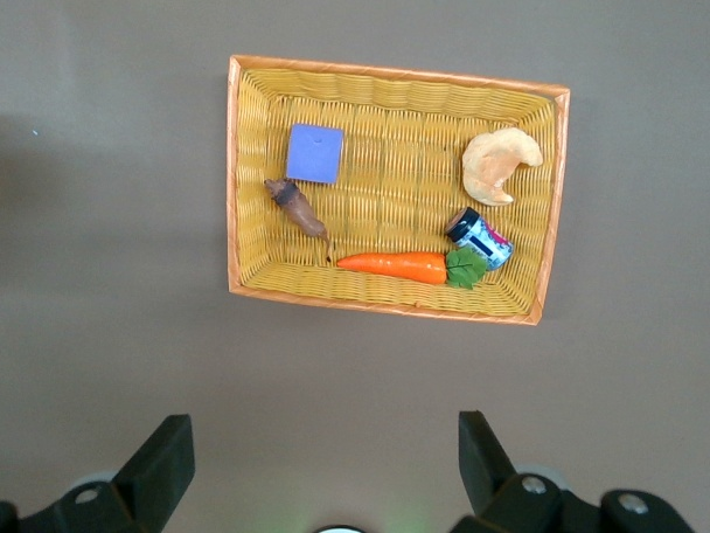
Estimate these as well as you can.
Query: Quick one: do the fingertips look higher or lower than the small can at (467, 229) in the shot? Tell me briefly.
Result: In the shot, the fingertips appear lower than the small can at (467, 229).
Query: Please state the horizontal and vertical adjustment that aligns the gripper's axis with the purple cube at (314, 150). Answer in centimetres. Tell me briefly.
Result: 3.6 cm to the left and 13.8 cm up should do it.
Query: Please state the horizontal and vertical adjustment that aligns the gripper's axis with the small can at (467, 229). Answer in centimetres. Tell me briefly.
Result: 15.0 cm to the right and 4.4 cm up should do it.
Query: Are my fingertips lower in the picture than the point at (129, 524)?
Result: No.
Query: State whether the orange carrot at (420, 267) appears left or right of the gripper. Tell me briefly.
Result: right
